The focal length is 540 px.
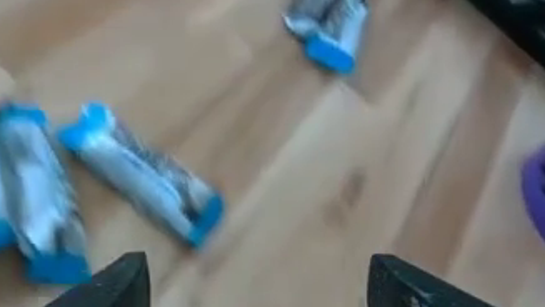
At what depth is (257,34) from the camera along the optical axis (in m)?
0.378

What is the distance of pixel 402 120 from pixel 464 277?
0.118 metres

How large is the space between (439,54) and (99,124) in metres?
0.309

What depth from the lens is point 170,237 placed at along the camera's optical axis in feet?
0.899

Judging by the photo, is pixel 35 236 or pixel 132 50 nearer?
pixel 35 236

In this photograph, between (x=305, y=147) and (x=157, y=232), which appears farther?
(x=305, y=147)

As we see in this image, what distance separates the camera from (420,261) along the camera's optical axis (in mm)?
349

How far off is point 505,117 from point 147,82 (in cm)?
30.8

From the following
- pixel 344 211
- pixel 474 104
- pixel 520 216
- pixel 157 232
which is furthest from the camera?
pixel 474 104

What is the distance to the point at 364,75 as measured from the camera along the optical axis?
0.409 meters

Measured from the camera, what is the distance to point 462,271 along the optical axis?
0.362 metres

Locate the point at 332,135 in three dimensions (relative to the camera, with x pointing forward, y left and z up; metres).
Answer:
(0.365, -0.038, 0.011)

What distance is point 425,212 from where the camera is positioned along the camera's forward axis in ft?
1.219

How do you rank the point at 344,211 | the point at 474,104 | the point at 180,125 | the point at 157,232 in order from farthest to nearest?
the point at 474,104 → the point at 344,211 → the point at 180,125 → the point at 157,232

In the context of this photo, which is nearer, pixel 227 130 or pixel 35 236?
pixel 35 236

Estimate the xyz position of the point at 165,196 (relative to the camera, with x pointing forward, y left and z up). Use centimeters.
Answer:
(26.8, 5.4, -2.2)

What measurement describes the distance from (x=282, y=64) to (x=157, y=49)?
8.9 centimetres

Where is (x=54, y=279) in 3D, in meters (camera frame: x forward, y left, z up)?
(0.229, 0.098, -0.056)

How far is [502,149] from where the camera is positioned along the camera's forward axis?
44.8cm

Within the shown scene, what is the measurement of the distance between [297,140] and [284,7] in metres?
0.114

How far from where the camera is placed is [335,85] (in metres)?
0.390

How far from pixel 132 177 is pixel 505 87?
361 mm

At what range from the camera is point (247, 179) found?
0.315 meters
